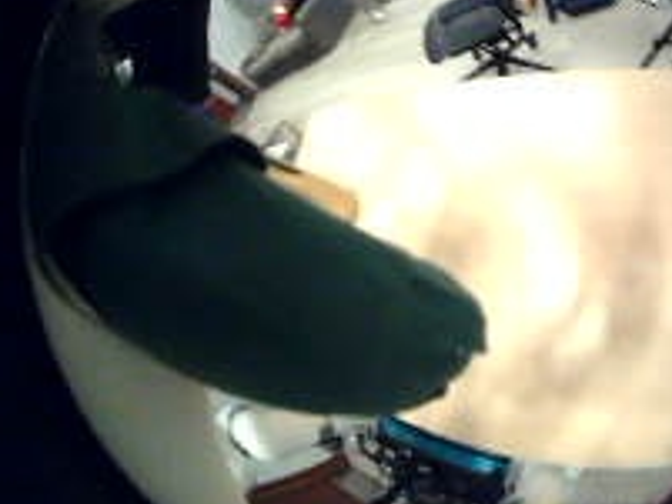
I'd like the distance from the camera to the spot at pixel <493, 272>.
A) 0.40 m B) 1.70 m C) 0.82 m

A

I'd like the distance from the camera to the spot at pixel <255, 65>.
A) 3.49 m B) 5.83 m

A

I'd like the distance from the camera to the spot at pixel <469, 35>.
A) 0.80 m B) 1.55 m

A

